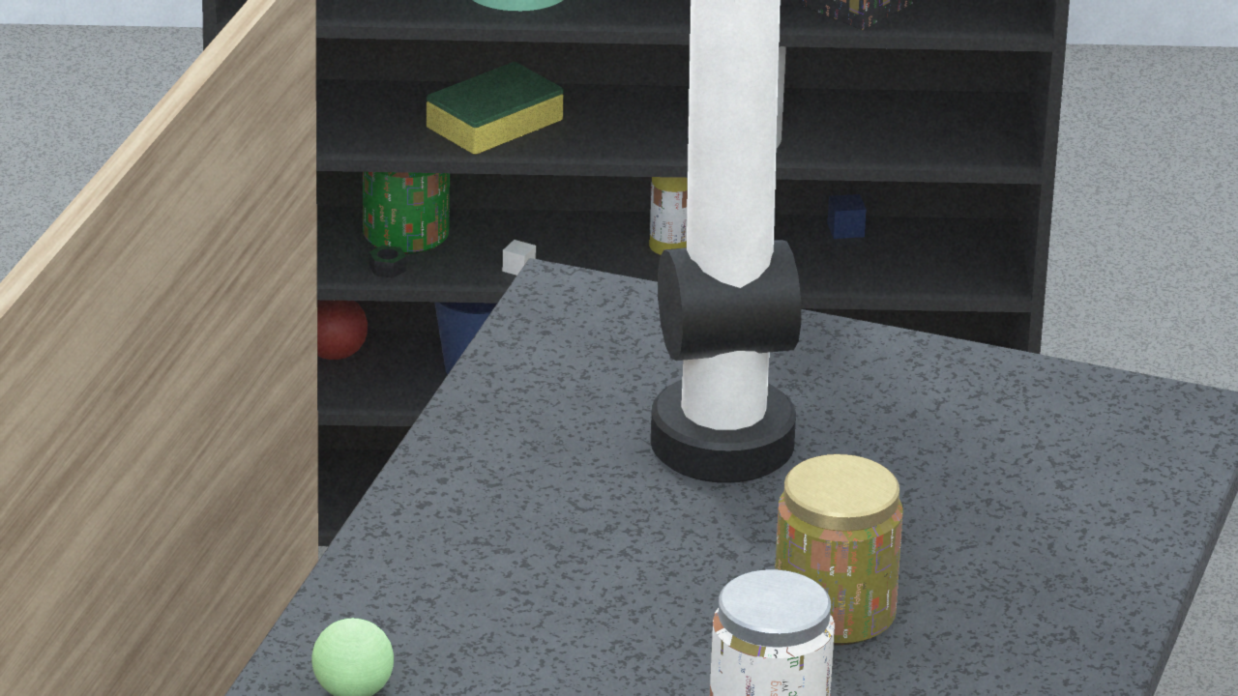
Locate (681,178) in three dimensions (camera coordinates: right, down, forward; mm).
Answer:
(61, -166, 4847)

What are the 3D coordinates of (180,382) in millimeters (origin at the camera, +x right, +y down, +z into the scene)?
(-336, 26, 3791)

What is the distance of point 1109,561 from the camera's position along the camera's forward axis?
11.861ft

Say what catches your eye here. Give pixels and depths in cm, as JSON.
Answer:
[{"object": "jar", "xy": [772, 637], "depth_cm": 332.2}]

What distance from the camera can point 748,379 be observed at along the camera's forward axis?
3672 millimetres

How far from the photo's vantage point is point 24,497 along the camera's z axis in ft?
11.557

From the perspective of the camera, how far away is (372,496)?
144.20 inches

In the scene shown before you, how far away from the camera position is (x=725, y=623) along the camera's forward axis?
3340 mm

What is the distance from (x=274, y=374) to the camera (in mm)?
4003

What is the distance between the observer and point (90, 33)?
590.9 cm

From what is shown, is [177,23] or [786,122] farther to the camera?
[177,23]

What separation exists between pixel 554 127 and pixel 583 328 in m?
0.953

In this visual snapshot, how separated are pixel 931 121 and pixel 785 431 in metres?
1.195

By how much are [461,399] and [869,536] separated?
0.445m

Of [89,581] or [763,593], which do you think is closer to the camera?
[763,593]

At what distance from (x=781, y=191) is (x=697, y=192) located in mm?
1351

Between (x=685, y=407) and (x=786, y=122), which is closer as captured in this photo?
(x=685, y=407)

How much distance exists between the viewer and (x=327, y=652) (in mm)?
3409
